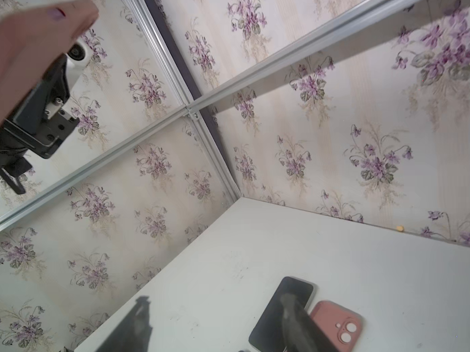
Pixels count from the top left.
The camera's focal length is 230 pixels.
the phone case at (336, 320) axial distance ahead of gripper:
181 millimetres
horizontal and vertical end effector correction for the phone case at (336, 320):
205 millimetres to the right, then 272 millimetres down
